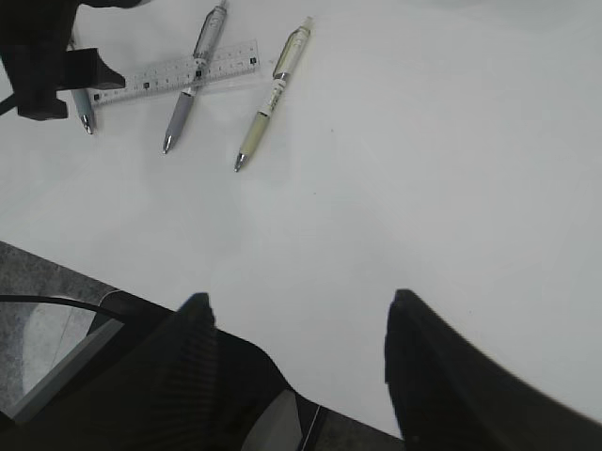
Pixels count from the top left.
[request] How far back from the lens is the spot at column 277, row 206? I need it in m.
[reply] Maybe 0.394 m.
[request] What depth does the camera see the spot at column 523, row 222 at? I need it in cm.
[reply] The camera is 37.1 cm from the spot at column 523, row 222.
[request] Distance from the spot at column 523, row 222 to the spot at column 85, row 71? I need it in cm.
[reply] Close to 33.4 cm.
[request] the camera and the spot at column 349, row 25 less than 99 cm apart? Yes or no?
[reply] yes
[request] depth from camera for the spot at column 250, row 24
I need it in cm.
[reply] It's 41.4 cm away.
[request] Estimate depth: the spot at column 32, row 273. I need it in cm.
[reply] 125.1 cm or so.
